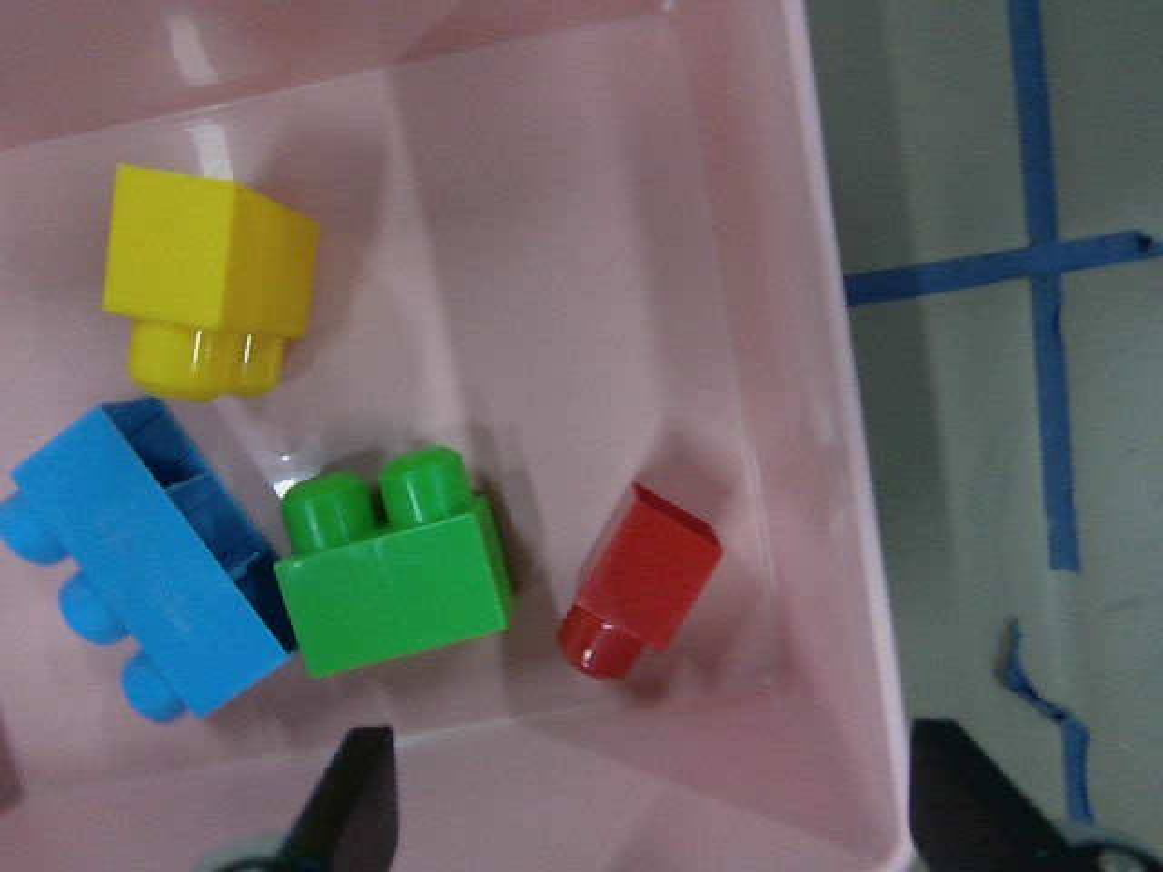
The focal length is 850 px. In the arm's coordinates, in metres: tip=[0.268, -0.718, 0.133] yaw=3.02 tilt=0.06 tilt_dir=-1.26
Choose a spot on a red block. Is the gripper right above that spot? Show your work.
Red block: at (644, 585)
Where the gripper would land: (633, 601)
Gap right in the image ≈ 0.004 m
Gap up in the image ≈ 0.006 m
Image right, in the arm's axes = (cos(yaw), sin(yaw)) = (cos(3.02), sin(3.02)) = (-0.993, 0.121)
Image up, in the arm's axes = (-sin(yaw), cos(yaw)) = (-0.121, -0.993)
Move = gap right × image right + gap up × image up = 0.004 × (-0.993, 0.121) + 0.006 × (-0.121, -0.993) = (-0.005, -0.005) m
Target = tip + move = (0.268, -0.718) + (-0.005, -0.005) = (0.263, -0.723) m
Distance to move = √((-0.005)² + (-0.005)²) = 0.007 m
Lined up (within 0.02 m)? 0.007 < 0.02, so yes
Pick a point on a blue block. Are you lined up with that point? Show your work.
Blue block: at (119, 495)
Where the gripper would land: (633, 601)
Gap right in the image ≈ -0.154 m
Gap up in the image ≈ 0.039 m
Image right, in the arm's axes = (cos(yaw), sin(yaw)) = (cos(3.02), sin(3.02)) = (-0.993, 0.121)
Image up, in the arm's axes = (-sin(yaw), cos(yaw)) = (-0.121, -0.993)
Move = gap right × image right + gap up × image up = -0.154 × (-0.993, 0.121) + 0.039 × (-0.121, -0.993) = (0.148, -0.057) m
Target = tip + move = (0.268, -0.718) + (0.148, -0.057) = (0.416, -0.775) m
Distance to move = √(0.148² + (-0.057)²) = 0.159 m
Lined up (within 0.02 m)? 0.159 ≥ 0.02, so no
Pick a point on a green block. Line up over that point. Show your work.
Green block: at (377, 591)
Where the gripper would land: (633, 601)
Gap right in the image ≈ -0.077 m
Gap up in the image ≈ 0.007 m
Image right, in the arm's axes = (cos(yaw), sin(yaw)) = (cos(3.02), sin(3.02)) = (-0.993, 0.121)
Image up, in the arm's axes = (-sin(yaw), cos(yaw)) = (-0.121, -0.993)
Move = gap right × image right + gap up × image up = -0.077 × (-0.993, 0.121) + 0.007 × (-0.121, -0.993) = (0.076, -0.016) m
Target = tip + move = (0.268, -0.718) + (0.076, -0.016) = (0.344, -0.734) m
Distance to move = √(0.076² + (-0.016)²) = 0.078 m
Lined up to begin with (within 0.02 m)? 0.078 ≥ 0.02, so no
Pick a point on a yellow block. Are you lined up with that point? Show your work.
Yellow block: at (211, 262)
Where the gripper would land: (633, 601)
Gap right in the image ≈ -0.109 m
Gap up in the image ≈ 0.103 m
Image right, in the arm's axes = (cos(yaw), sin(yaw)) = (cos(3.02), sin(3.02)) = (-0.993, 0.121)
Image up, in the arm's axes = (-sin(yaw), cos(yaw)) = (-0.121, -0.993)
Move = gap right × image right + gap up × image up = -0.109 × (-0.993, 0.121) + 0.103 × (-0.121, -0.993) = (0.096, -0.115) m
Target = tip + move = (0.268, -0.718) + (0.096, -0.115) = (0.364, -0.833) m
Distance to move = √(0.096² + (-0.115)²) = 0.150 m
Lined up (within 0.02 m)? 0.150 ≥ 0.02, so no
